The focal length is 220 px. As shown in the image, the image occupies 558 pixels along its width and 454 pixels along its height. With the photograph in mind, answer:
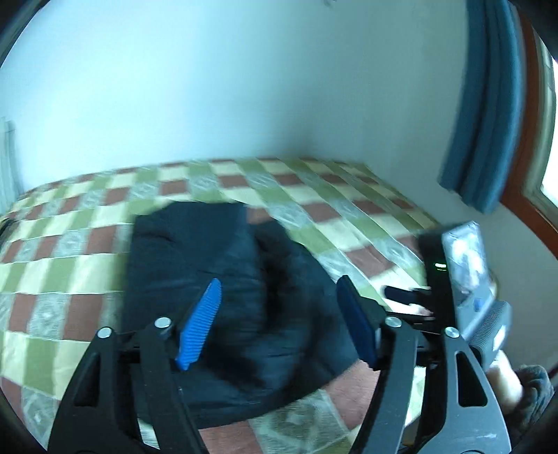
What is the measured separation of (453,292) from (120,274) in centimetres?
47.3

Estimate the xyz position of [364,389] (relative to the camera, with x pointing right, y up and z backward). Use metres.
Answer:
(0.119, -0.224, -0.214)

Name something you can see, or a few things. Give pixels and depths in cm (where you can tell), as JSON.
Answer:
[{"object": "blue curtain", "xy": [488, 104]}, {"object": "checked bedspread", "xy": [87, 217]}, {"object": "pale wall", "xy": [243, 87], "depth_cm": 70.8}]

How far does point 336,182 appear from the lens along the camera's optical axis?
78.8cm

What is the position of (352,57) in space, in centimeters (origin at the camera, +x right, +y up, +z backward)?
(35.1, 80.2, -73.9)

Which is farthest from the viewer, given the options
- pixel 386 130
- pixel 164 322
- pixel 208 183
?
pixel 386 130

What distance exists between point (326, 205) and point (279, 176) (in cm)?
22.1

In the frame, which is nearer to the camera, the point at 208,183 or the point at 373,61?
the point at 208,183

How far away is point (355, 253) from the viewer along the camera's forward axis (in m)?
0.461

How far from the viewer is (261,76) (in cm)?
70.4

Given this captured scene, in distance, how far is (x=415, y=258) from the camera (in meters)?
0.465

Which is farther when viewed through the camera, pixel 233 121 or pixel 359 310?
pixel 233 121

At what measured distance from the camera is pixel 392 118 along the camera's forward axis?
2.696ft

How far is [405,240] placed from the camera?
52.7 centimetres

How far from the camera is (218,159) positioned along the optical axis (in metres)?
0.822

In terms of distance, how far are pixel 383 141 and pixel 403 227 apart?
547 mm

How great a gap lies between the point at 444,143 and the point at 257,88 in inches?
30.62

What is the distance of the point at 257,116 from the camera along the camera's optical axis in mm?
798
